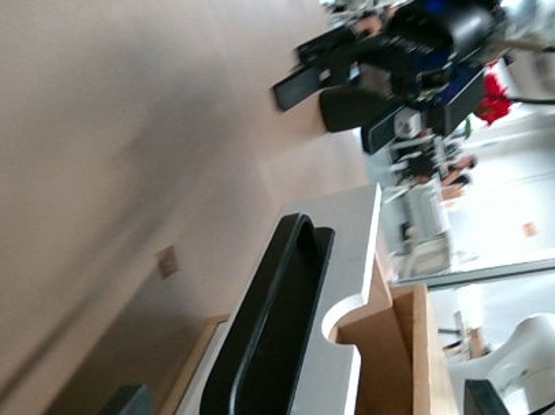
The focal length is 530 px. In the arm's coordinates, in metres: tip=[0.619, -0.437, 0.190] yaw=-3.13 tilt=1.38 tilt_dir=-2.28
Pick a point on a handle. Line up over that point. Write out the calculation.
Handle: at (264, 365)
Going straight down, the gripper lands: left of the picture
Error right in the picture ≈ 0.049 m
Error up in the picture ≈ 0.035 m
Picture right, in the arm's axes = (cos(yaw), sin(yaw)) = (cos(-3.13), sin(-3.13)) = (-1.000, -0.012)
Picture up, in the arm's axes = (-sin(yaw), cos(yaw)) = (0.012, -1.000)
Move = error right × picture right + error up × picture up = 0.049 × (-1.000, -0.012) + 0.035 × (0.012, -1.000) = (-0.049, -0.036) m
New position = tip + move = (0.619, -0.437) + (-0.049, -0.036) = (0.570, -0.473) m
Length of the move = √((-0.049)² + (-0.036)²) = 0.061 m
Lined up already (within 0.02 m)? 0.061 ≥ 0.02, so no
